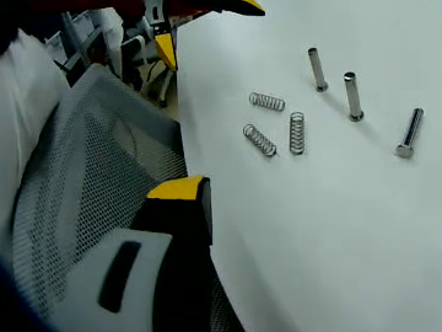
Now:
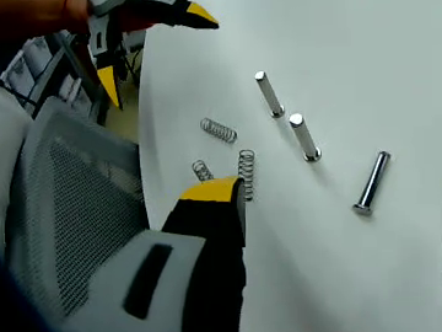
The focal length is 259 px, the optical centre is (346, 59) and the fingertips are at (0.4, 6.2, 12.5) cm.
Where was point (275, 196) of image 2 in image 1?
[324, 148]
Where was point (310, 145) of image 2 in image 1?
[356, 102]
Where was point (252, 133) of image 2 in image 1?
[299, 103]
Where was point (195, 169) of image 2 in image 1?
[246, 133]
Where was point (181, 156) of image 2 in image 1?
[224, 128]
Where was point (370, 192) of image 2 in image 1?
[408, 137]
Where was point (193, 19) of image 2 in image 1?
[241, 6]
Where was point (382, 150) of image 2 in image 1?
[416, 107]
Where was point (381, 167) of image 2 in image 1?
[416, 120]
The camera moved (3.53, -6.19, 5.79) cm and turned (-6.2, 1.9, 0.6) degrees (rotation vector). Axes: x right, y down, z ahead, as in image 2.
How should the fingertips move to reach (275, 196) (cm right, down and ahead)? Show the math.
Same point in image 1: (324, 148)
Lens distortion: too large to triangulate
Depth ≈ 21.1 cm
Right of the camera ≈ -6.6 cm
Down from the camera ≈ 12.7 cm
Offset = (right, down, depth) - fingertips = (-6.6, 12.7, 21.1) - (0.4, 6.2, 12.5) = (-7.0, 6.5, 8.6) cm
Would closing now pinch that exact spot? no
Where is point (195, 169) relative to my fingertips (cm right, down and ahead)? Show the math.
Same point in image 1: (246, 133)
Lens distortion: too large to triangulate
Depth ≈ 23.0 cm
Right of the camera ≈ -16.4 cm
Down from the camera ≈ 11.9 cm
Offset = (right, down, depth) - fingertips = (-16.4, 11.9, 23.0) - (0.4, 6.2, 12.5) = (-16.8, 5.7, 10.5) cm
Would closing now pinch that exact spot? no
